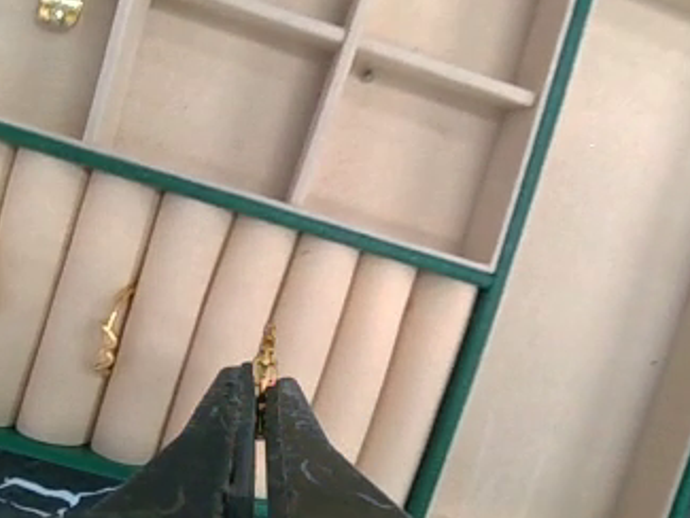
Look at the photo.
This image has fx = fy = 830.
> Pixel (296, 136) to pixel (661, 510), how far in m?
0.131 metres
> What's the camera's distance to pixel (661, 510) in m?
Roughly 0.212 metres.
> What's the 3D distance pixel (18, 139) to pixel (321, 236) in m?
It's about 0.069 metres.
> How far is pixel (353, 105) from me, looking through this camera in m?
It's 0.206 metres away.
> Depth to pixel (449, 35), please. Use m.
The camera is 0.209 metres from pixel (449, 35).
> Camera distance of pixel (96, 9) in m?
That's 0.192 metres.
